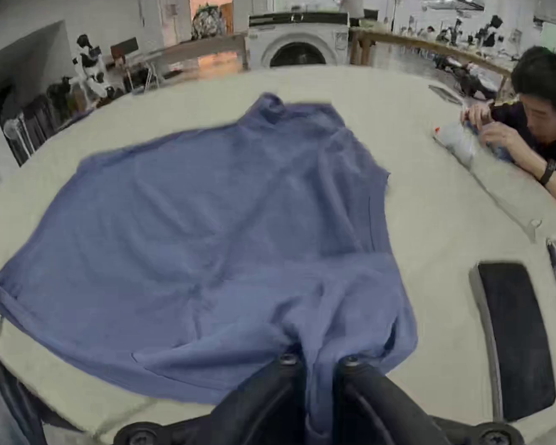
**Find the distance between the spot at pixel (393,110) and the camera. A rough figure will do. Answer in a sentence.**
The spot at pixel (393,110) appears at a camera distance of 19 inches.

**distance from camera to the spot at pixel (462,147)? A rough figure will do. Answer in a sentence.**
As far as I can tell, the spot at pixel (462,147) is 12 inches from the camera.

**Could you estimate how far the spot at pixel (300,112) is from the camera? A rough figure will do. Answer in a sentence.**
The scene depth at the spot at pixel (300,112) is 15 inches.

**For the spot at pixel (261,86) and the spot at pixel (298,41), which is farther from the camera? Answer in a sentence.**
Comparing the spot at pixel (298,41) and the spot at pixel (261,86), the more distant object is the spot at pixel (298,41).

